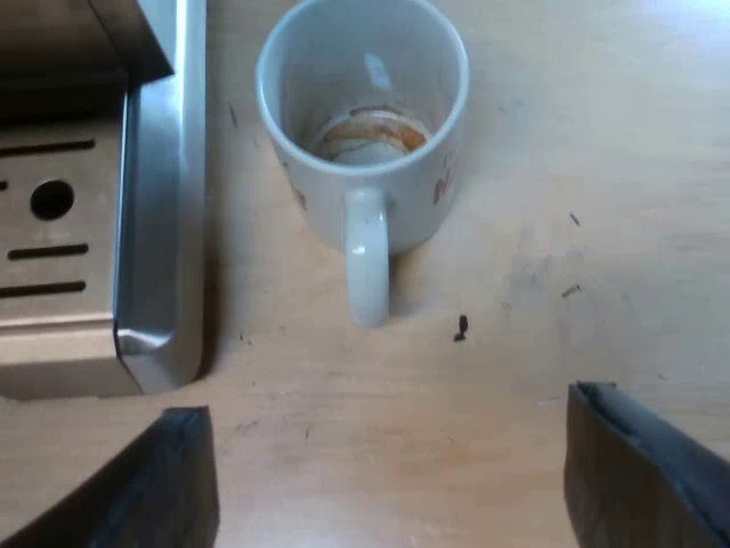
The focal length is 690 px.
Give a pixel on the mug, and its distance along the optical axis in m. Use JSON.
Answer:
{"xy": [365, 126], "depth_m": 0.358}

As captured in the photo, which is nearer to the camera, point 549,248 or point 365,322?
point 365,322

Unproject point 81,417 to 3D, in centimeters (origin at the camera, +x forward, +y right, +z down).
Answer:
(32.7, -13.7, 6.1)

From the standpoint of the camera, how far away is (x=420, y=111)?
1.104 feet

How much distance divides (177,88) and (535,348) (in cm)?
20.4

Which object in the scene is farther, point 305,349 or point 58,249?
point 305,349

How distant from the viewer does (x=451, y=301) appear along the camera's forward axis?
336 mm

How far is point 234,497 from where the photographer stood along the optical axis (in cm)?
31.3

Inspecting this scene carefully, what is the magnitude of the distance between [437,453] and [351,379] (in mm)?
52

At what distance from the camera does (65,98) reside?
31.2cm

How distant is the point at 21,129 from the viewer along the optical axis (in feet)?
1.011

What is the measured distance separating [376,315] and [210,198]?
12.4 centimetres

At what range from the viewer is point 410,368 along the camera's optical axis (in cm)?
32.7

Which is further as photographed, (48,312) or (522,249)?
(522,249)

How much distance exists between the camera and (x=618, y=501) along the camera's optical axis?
9.5 centimetres

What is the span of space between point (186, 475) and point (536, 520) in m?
0.238

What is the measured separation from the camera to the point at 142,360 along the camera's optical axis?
28.7cm

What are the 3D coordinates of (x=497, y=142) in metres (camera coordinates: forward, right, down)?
(0.360, 0.063, -0.074)
